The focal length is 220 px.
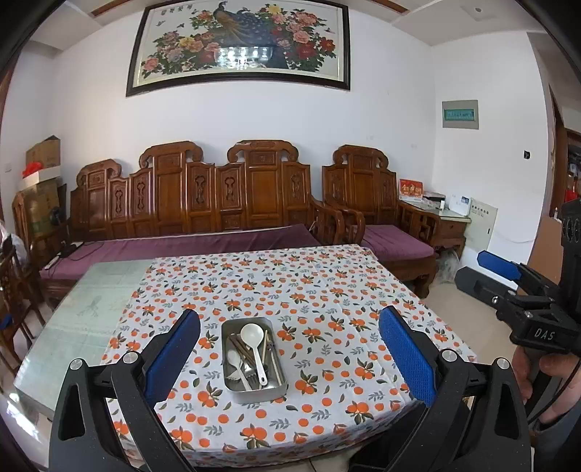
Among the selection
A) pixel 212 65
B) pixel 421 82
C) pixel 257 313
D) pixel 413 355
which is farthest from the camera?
pixel 421 82

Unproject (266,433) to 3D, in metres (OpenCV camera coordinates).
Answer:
(-0.043, 0.341, 0.302)

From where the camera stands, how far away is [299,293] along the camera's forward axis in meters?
0.729

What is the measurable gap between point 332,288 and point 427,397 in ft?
2.335

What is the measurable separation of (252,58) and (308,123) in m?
0.712

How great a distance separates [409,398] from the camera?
0.351 metres

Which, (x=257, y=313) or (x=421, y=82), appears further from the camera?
(x=421, y=82)

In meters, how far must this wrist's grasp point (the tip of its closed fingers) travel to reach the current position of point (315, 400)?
0.373

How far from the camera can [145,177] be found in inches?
54.22

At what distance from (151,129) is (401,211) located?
216.2 centimetres

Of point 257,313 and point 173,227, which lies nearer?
point 257,313

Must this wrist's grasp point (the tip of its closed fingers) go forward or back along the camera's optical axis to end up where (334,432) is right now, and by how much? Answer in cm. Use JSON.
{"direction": "forward", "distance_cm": 17.7}

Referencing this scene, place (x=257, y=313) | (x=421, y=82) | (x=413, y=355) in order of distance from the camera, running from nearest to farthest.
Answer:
(x=413, y=355) → (x=257, y=313) → (x=421, y=82)

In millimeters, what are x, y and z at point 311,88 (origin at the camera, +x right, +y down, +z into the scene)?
(166, -1252, 1436)

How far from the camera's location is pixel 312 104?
4.901 feet

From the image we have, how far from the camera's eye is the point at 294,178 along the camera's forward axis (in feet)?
5.337

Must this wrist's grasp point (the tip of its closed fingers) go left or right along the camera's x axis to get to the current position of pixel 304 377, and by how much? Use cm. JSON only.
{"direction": "right", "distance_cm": 3.1}

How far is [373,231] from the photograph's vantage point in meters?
1.591

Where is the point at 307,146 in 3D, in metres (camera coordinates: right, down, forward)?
(0.136, -0.786, 1.622)

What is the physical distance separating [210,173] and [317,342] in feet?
4.584

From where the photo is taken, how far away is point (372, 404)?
13.95 inches

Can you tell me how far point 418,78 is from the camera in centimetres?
148.4

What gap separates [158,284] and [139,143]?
51.36 inches

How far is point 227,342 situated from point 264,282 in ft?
0.990

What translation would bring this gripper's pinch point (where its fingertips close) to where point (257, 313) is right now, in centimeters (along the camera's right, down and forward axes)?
(-9.5, 16.1, 49.9)

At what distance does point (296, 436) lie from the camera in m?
0.297

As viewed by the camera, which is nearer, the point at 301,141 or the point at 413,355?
the point at 413,355
